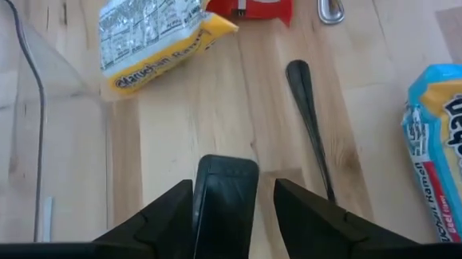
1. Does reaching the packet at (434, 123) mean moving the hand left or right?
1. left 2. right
2
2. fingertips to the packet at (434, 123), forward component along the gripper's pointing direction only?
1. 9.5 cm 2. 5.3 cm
2
